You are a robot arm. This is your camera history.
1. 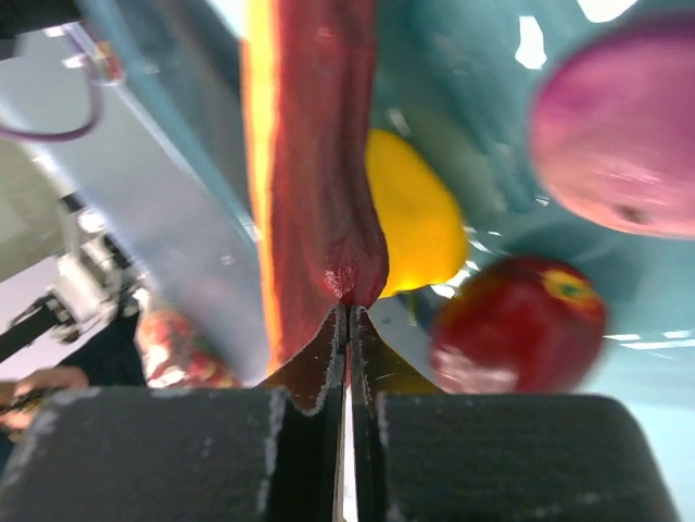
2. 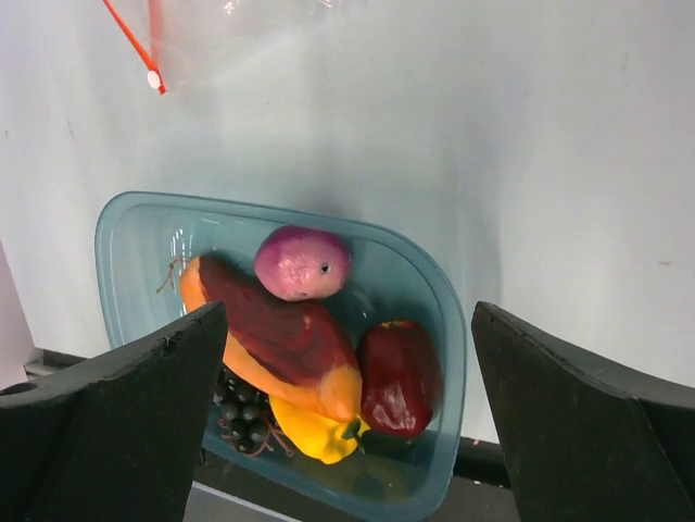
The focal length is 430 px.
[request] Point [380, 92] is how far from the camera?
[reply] I'd say 0.326 m.
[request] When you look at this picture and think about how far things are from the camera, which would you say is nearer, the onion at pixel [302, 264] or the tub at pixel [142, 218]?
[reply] Looks like the onion.
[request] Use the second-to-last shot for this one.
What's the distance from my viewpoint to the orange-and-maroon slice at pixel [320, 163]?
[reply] 0.139 m, roughly.
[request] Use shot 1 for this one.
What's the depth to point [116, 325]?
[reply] 1.009 m, roughly.
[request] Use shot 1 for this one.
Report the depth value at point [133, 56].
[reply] About 0.344 m from the camera.
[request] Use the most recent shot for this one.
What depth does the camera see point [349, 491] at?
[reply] The camera is 0.346 m from point [349, 491].
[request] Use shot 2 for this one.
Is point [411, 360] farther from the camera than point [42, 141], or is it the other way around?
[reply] Looks like point [42, 141].
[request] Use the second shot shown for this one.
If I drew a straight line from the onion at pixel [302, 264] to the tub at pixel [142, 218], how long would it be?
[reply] 0.192 m or so.
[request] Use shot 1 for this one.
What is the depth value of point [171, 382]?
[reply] Depth: 0.630 m.
